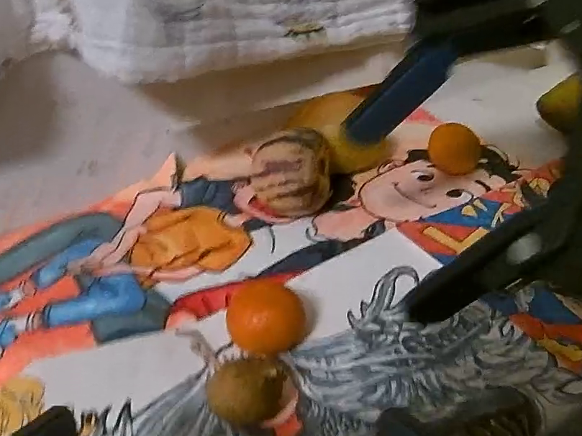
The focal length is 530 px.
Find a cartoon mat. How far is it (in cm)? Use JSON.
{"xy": [89, 283], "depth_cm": 29.4}
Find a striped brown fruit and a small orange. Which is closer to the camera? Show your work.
Striped brown fruit: pixel (288, 175), depth ≈ 29.1 cm
Small orange: pixel (266, 316), depth ≈ 22.1 cm
Depths: 22.1 < 29.1
Closer: small orange
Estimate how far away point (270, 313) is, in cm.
22.2
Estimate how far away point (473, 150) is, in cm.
30.9
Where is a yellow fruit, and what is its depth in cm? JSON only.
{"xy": [327, 124], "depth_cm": 32.4}
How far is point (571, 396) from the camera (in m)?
0.17
